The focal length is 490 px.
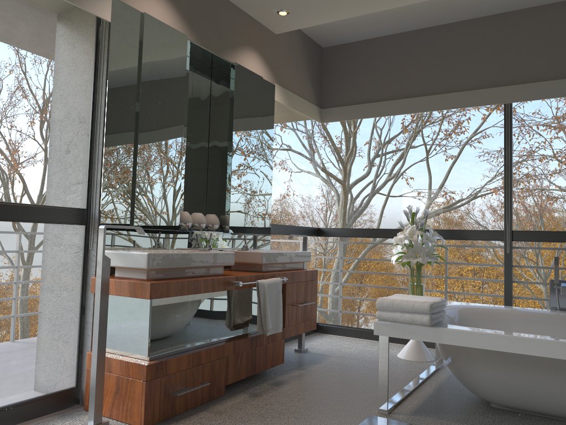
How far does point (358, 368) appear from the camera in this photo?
3661mm

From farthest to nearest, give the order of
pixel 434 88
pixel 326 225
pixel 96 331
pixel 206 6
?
pixel 326 225, pixel 434 88, pixel 206 6, pixel 96 331

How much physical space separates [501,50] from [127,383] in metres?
3.98

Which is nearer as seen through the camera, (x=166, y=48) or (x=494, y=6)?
(x=166, y=48)

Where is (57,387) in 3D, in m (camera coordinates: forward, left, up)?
(5.72, 2.64, -2.09)

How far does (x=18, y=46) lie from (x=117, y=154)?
5500mm

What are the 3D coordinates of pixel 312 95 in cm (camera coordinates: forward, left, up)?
(500, -30, 114)

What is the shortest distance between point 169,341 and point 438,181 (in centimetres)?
481

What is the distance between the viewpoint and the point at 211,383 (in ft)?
9.32

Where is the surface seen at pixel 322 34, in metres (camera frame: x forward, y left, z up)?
(4.88, -0.39, 1.73)

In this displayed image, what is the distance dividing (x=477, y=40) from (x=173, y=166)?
3.02m

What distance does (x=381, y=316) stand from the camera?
2741mm

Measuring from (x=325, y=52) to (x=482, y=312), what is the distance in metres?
3.09

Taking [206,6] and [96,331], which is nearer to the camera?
[96,331]

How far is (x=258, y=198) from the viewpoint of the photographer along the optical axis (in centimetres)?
408

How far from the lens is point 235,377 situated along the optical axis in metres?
3.04

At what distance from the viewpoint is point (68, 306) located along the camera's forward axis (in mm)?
6068

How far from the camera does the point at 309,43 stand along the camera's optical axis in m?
4.96

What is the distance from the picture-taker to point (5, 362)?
20.4ft

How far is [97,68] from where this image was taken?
282cm

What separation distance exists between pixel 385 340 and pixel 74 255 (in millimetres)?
4746

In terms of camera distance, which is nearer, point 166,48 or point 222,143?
point 166,48

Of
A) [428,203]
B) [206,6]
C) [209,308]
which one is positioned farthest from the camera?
[428,203]
